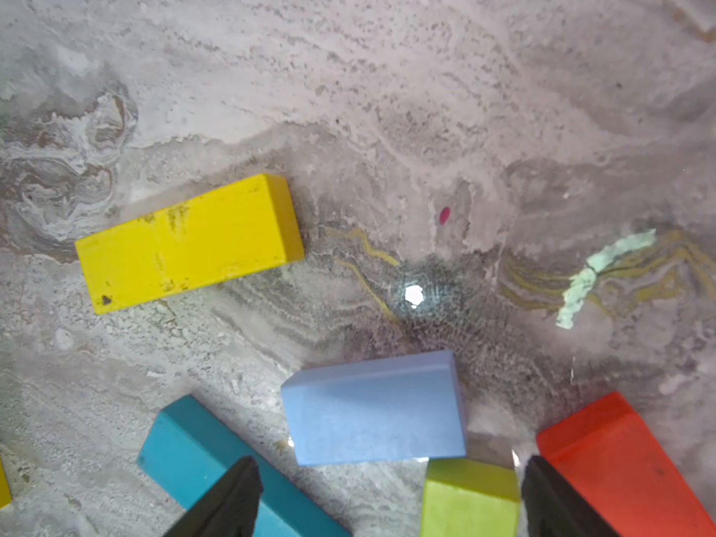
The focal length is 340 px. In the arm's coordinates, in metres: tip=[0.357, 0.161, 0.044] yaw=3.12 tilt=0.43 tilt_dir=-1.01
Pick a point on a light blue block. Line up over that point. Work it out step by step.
Light blue block: pixel (378, 409)
Where the gripper would land: (402, 441)
Error right in the picture ≈ -0.008 m
Error up in the picture ≈ 0.010 m
Picture right, in the arm's axes = (cos(yaw), sin(yaw)) = (cos(3.12), sin(3.12)) = (-1.000, 0.022)
Picture up, in the arm's axes = (-sin(yaw), cos(yaw)) = (-0.022, -1.000)
Move = error right * picture right + error up * picture up = -0.008 * (-1.000, 0.022) + 0.010 * (-0.022, -1.000) = (0.008, -0.010) m
Goal = tip + move = (0.357, 0.161) + (0.008, -0.010) = (0.365, 0.151) m
Distance to move = sqrt(0.008^2 + (-0.010)^2) = 0.013 m
Lined up before moving (within 0.02 m)? 0.013 < 0.02, so yes
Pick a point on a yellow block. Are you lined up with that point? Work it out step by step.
Yellow block: pixel (225, 235)
Where the gripper would land: (402, 441)
Error right in the picture ≈ -0.062 m
Error up in the picture ≈ 0.063 m
Picture right, in the arm's axes = (cos(yaw), sin(yaw)) = (cos(3.12), sin(3.12)) = (-1.000, 0.022)
Picture up, in the arm's axes = (-sin(yaw), cos(yaw)) = (-0.022, -1.000)
Move = error right * picture right + error up * picture up = -0.062 * (-1.000, 0.022) + 0.063 * (-0.022, -1.000) = (0.061, -0.064) m
Goal = tip + move = (0.357, 0.161) + (0.061, -0.064) = (0.418, 0.097) m
Distance to move = sqrt(0.061^2 + (-0.064)^2) = 0.088 m
Lined up (within 0.02 m)? 0.088 >= 0.02, so no
